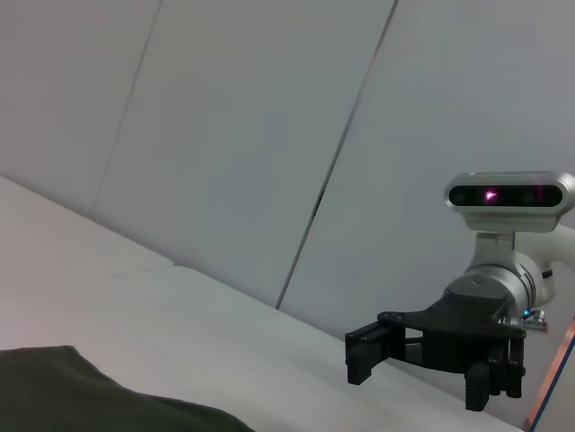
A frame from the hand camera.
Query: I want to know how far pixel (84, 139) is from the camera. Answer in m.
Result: 0.978 m, roughly.
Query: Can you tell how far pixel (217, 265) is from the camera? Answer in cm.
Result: Roughly 90.5 cm from the viewpoint.
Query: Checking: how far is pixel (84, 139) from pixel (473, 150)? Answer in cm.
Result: approx 65.4 cm
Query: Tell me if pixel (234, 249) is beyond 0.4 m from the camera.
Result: yes
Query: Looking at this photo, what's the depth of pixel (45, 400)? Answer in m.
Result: It's 0.404 m away.
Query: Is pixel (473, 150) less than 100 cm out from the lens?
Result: yes
